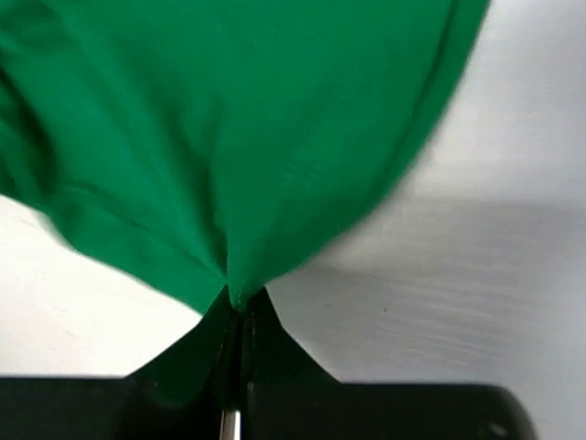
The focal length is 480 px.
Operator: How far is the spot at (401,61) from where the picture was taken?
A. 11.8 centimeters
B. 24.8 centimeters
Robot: A. 11.8 centimeters
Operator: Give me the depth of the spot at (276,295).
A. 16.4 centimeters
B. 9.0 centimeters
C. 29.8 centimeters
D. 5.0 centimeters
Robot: A. 16.4 centimeters
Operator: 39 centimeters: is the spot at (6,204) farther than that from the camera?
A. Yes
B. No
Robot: B. No
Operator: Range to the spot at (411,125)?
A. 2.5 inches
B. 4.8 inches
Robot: B. 4.8 inches
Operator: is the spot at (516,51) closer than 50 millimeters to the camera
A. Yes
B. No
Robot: B. No
